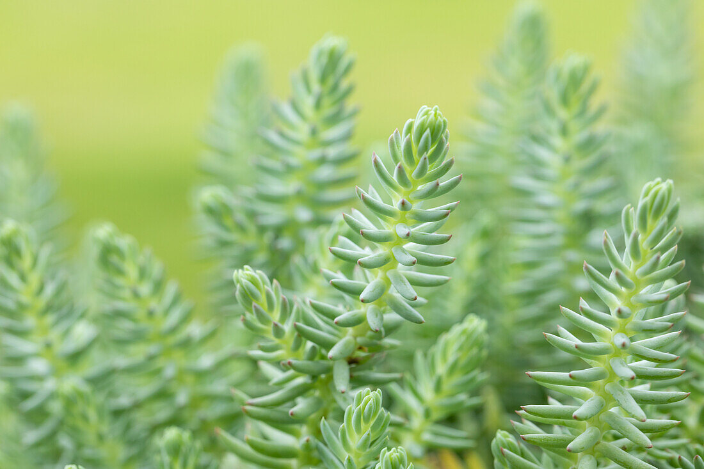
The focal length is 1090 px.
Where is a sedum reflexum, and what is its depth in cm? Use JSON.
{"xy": [559, 201], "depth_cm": 28.0}
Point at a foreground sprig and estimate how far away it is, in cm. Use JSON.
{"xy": [400, 224], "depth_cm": 21.1}
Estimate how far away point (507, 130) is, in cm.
34.4
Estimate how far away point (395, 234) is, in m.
0.212
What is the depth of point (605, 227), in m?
0.296
